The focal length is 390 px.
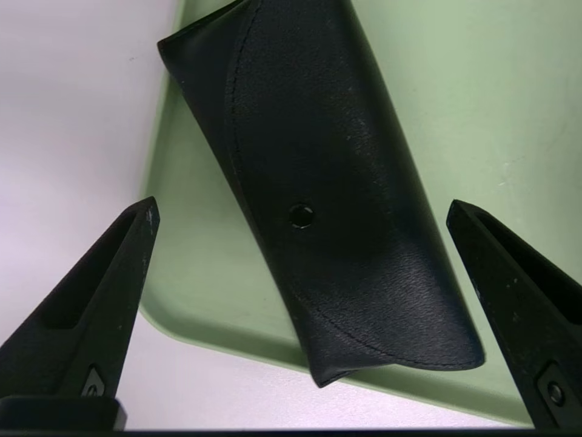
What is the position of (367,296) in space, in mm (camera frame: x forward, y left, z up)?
(150, -29, -30)

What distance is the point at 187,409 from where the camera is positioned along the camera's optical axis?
20.4 centimetres

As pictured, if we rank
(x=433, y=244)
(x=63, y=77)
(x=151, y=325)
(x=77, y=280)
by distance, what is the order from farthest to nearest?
(x=151, y=325)
(x=63, y=77)
(x=433, y=244)
(x=77, y=280)

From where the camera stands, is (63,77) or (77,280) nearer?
(77,280)

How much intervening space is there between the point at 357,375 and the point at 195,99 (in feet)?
0.480

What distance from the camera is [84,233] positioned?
18.4cm

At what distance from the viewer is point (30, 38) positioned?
0.167 metres

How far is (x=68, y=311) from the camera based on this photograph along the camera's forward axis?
7.6 centimetres

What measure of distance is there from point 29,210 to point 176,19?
0.372ft

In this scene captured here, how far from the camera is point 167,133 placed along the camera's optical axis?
0.562 feet

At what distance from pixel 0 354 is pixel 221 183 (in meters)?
0.122

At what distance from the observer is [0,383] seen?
0.061m

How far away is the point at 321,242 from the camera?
0.146 meters

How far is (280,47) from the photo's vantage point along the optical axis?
0.132 m

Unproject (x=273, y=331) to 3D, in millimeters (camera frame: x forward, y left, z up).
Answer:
(194, 9, -56)

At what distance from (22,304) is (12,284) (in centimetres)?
1.1

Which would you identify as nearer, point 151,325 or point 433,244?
point 433,244

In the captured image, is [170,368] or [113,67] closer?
[113,67]

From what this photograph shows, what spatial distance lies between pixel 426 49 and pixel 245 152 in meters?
0.095

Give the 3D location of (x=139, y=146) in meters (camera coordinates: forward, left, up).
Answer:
(0.178, 0.070, 0.033)

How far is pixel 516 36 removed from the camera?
0.172 metres

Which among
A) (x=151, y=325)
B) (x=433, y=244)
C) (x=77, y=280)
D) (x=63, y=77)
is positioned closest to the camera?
(x=77, y=280)

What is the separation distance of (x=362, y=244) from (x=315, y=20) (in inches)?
3.11
